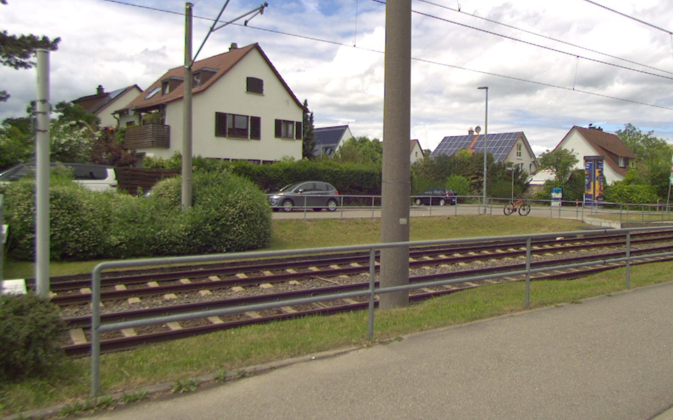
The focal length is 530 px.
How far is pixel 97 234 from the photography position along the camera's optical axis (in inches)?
549

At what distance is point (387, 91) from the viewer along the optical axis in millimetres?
6735

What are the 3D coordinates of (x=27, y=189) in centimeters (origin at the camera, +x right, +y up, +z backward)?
(-759, 50, -1351)

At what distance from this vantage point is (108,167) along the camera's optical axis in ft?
70.2

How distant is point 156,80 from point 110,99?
8.03 metres

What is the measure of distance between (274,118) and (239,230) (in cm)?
2042

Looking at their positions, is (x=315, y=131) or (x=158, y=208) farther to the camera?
(x=315, y=131)

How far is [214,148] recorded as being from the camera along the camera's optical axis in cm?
3255

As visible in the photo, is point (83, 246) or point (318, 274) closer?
point (318, 274)

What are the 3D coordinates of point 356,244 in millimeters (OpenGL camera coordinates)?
(188, -314, -4917)

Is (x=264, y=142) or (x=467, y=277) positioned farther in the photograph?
(x=264, y=142)

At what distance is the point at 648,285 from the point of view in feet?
25.2

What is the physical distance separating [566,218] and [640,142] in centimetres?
5421

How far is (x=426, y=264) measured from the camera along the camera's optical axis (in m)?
14.0

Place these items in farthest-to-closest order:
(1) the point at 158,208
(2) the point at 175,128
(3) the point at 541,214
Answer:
(2) the point at 175,128 > (3) the point at 541,214 > (1) the point at 158,208

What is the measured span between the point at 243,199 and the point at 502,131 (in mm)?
64408

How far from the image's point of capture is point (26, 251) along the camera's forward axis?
1356cm

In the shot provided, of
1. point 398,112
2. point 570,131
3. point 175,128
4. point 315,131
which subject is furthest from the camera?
point 315,131

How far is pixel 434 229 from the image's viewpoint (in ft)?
72.1

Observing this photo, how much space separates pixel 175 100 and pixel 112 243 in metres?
18.3

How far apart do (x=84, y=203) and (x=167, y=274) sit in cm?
358

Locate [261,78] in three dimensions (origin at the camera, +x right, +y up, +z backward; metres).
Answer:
(-4.85, 8.26, -34.52)

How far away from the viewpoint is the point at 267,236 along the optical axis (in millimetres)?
16910
